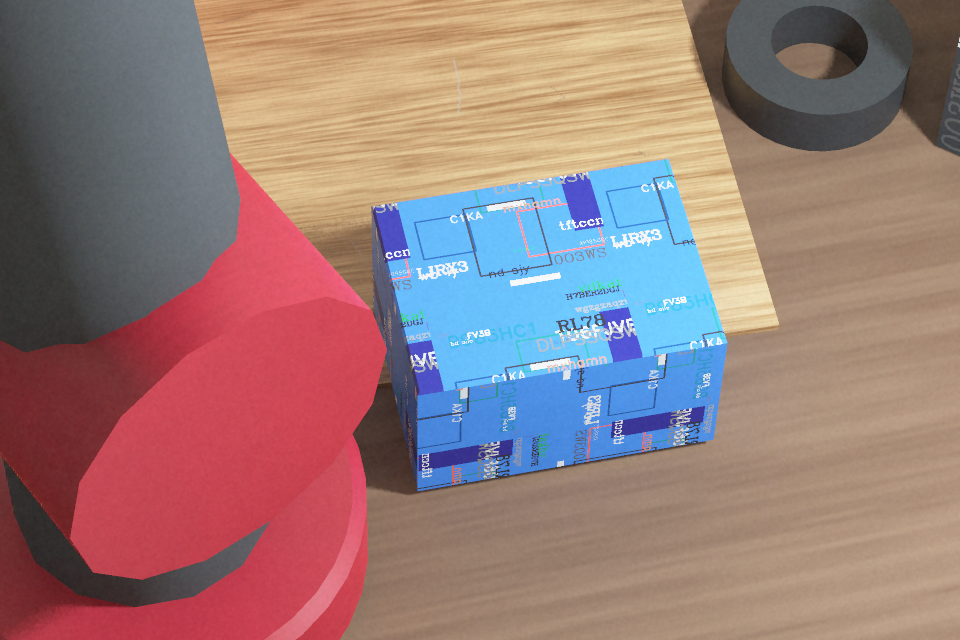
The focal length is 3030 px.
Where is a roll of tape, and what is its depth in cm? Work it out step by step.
Location: (810, 101)
Endpoints: (722, 75), (908, 75)
Size in pixels = 908 - 722 = 186 px
True size ≈ 6.1 cm
Depth = focal length · true size / size in pixels = 3030 · 6.1 / 186 = 99.4 cm
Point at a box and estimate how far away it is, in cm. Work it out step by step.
Location: (546, 323)
Endpoints: (525, 182), (574, 463)
Size in pixels = √((574 - 525)² + (463 - 182)²) = 285 px
True size ≈ 8.6 cm
Depth = focal length · true size / size in pixels = 3030 · 8.6 / 285 = 91.4 cm
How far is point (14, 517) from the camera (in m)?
0.86
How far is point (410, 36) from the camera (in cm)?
101.8
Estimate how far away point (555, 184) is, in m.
0.92
